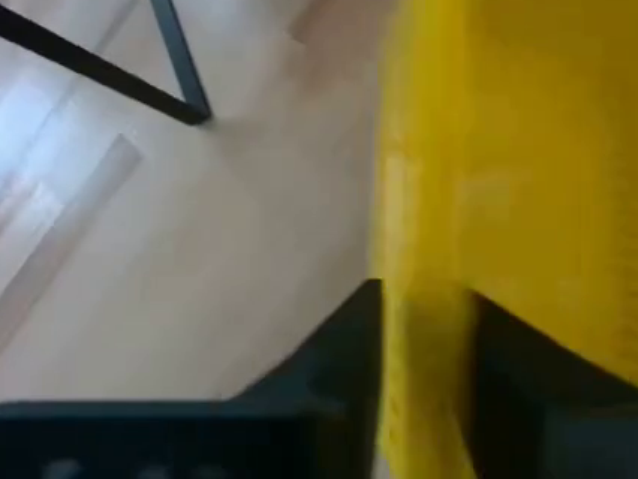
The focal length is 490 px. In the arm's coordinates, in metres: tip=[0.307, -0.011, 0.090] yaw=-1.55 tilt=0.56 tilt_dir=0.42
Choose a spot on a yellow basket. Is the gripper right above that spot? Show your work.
Yellow basket: at (420, 279)
Going straight down, the gripper lands at: (414, 300)
Gap right in the image ≈ 0.005 m
Gap up in the image ≈ 0.004 m
Image right, in the arm's axes = (cos(yaw), sin(yaw)) = (cos(-1.55), sin(-1.55)) = (0.021, -1.000)
Image up, in the arm's axes = (-sin(yaw), cos(yaw)) = (1.000, 0.021)
Move = gap right × image right + gap up × image up = 0.005 × (0.021, -1.000) + 0.004 × (1.000, 0.021) = (0.004, -0.005) m
Goal = tip + move = (0.307, -0.011) + (0.004, -0.005) = (0.311, -0.016) m
Distance to move = √(0.004² + (-0.005)²) = 0.006 m
Lined up (within 0.02 m)? 0.006 < 0.02, so yes
